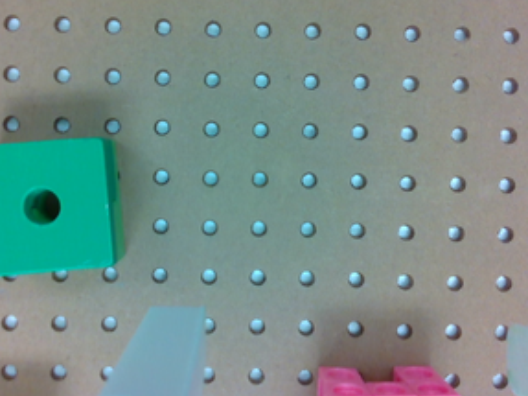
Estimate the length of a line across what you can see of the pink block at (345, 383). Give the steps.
Physical size: about 2.1 cm
Endpoints: (319, 383), (363, 383)
Apparent size = 363 - 319 = 44 px
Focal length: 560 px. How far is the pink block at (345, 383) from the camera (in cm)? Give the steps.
Depth = focal length * physical size / apparent size = 560 * 2.1 / 44 = 26.7 cm
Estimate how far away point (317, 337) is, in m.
0.293
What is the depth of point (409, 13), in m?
0.291
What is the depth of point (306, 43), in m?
0.290
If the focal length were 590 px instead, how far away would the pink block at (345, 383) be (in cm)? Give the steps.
Depth = focal length * physical size / apparent size = 590 * 2.1 / 44 = 28.2 cm
